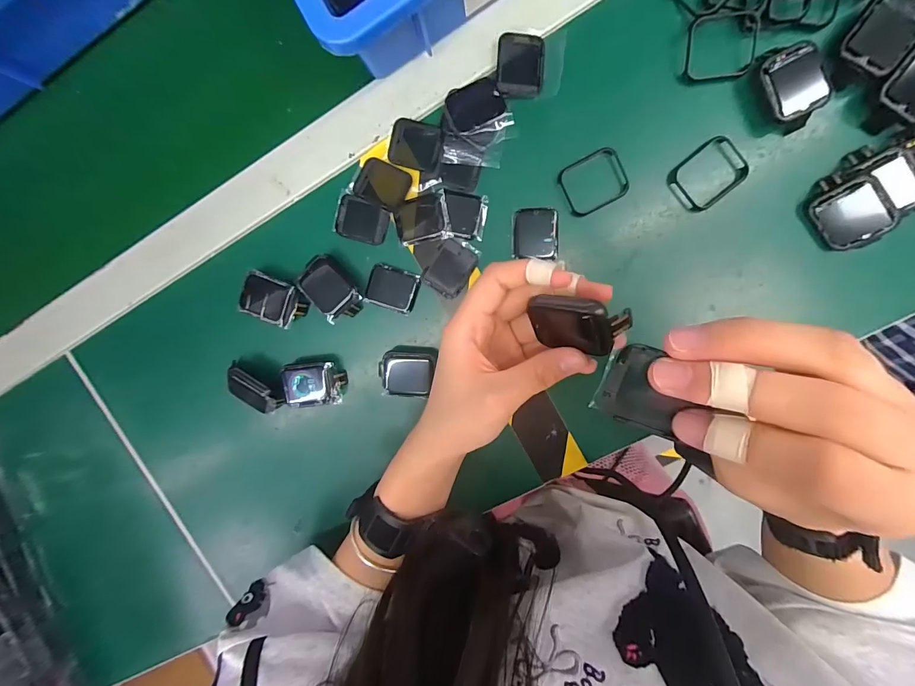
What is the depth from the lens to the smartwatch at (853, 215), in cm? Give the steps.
Opposite edges: (819, 240), (891, 204)
Actual size across the view ≈ 5.5 cm
Apparent size = √((891 − 819)² + (240 − 204)²) = 80 px
Focal length ≈ 390 px
Depth = focal length × actual size / apparent size = 390 × 5.5 / 80 = 26.8 cm
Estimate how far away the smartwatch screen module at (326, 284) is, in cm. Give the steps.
Opposite edges: (308, 263), (355, 315)
Actual size across the view ≈ 5.4 cm
Apparent size = √((355 − 308)² + (315 − 263)²) = 70 px
Depth = focal length × actual size / apparent size = 390 × 5.4 / 70 = 30.1 cm
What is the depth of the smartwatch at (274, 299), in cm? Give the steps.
Opposite edges: (242, 288), (306, 314)
Actual size across the view ≈ 5.5 cm
Apparent size = √((306 − 242)² + (314 − 288)²) = 69 px
Depth = focal length × actual size / apparent size = 390 × 5.5 / 69 = 31.1 cm
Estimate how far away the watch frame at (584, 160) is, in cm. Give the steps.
Opposite edges: (564, 197), (623, 166)
Actual size across the view ≈ 4.8 cm
Apparent size = √((623 − 564)² + (197 − 166)²) = 67 px
Depth = focal length × actual size / apparent size = 390 × 4.8 / 67 = 27.9 cm
